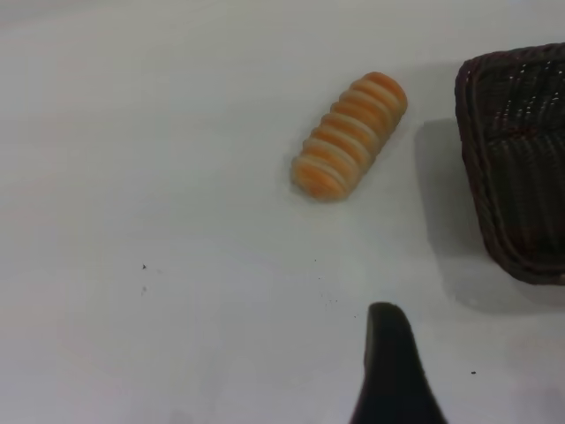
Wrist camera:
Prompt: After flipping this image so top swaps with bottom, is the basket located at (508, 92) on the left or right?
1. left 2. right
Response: 2

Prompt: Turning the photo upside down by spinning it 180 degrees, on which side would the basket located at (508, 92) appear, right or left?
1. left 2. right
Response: 1

